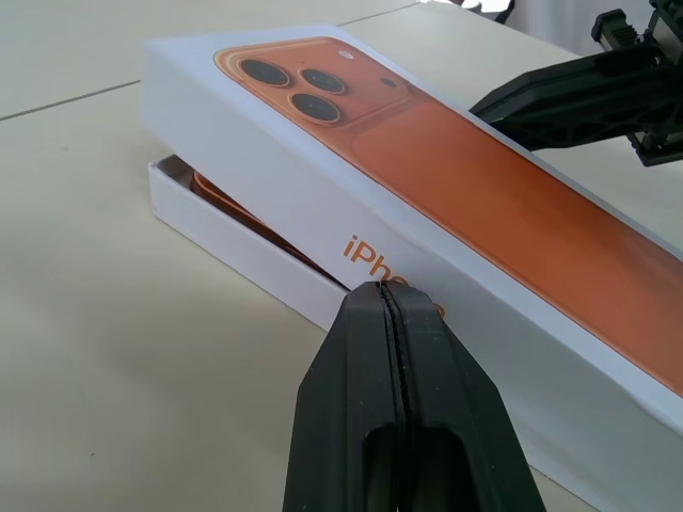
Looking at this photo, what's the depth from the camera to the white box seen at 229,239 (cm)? 13.5 cm.
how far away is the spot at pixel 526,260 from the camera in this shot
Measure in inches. 4.1 in.
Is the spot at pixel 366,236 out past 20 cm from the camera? Nope.
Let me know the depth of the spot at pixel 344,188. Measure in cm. 9.8 cm.
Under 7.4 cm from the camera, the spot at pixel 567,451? Nope.
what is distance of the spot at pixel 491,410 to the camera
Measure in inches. 2.4 in.
